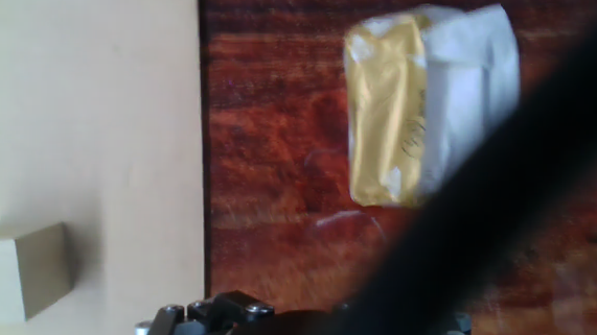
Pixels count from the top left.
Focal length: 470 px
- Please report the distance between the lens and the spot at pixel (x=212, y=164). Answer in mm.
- 390 millimeters
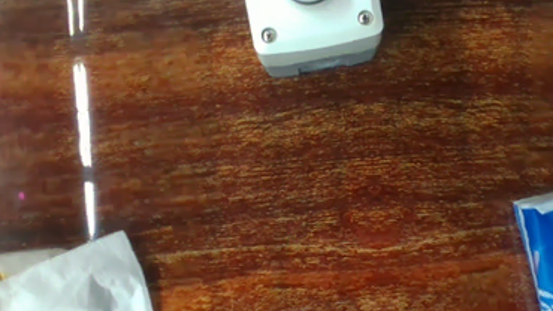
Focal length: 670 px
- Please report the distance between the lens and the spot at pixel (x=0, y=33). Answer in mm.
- 448 millimeters
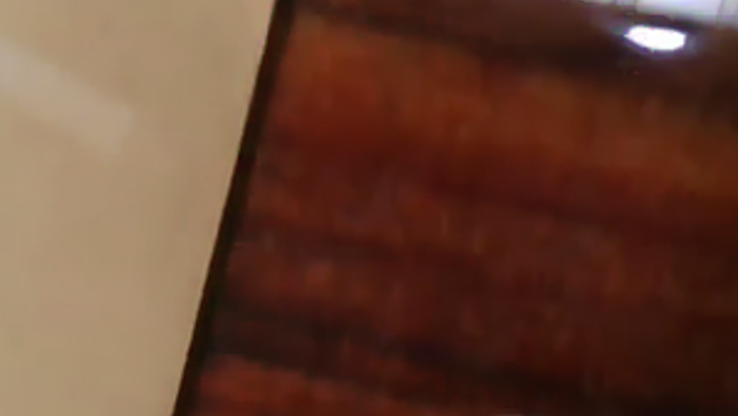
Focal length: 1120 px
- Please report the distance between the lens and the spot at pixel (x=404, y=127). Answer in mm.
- 445 millimeters
